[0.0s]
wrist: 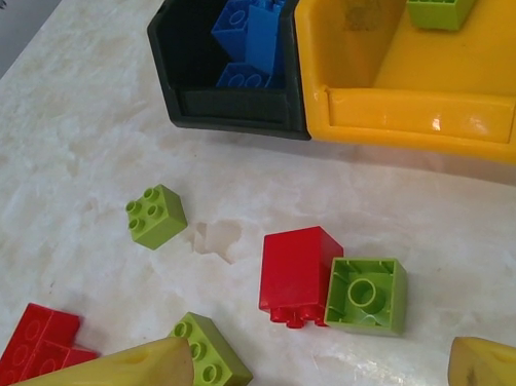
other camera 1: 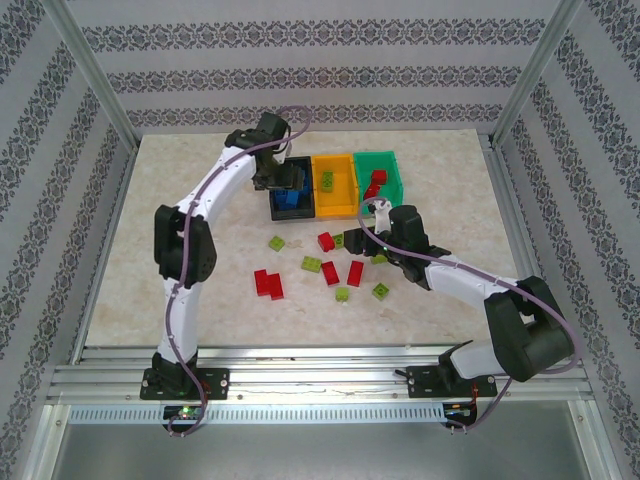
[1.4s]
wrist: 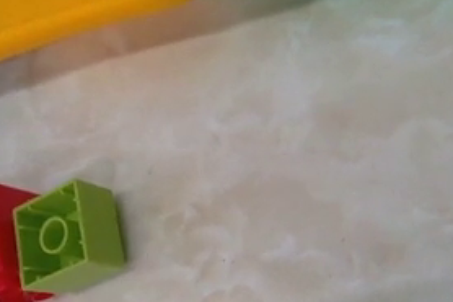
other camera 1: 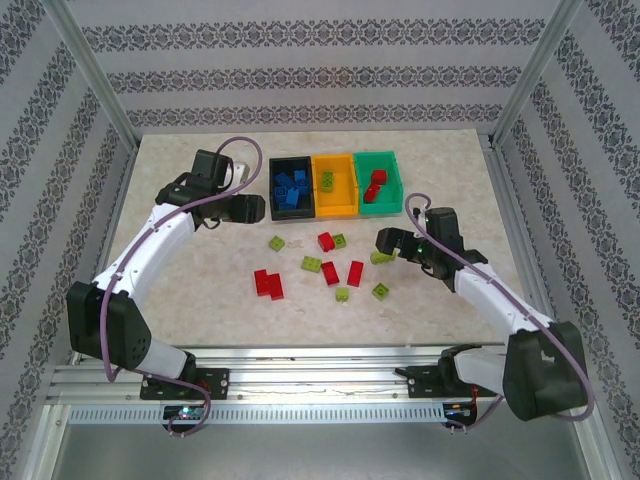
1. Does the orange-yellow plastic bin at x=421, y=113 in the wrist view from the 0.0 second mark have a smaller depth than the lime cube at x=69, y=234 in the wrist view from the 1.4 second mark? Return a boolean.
True
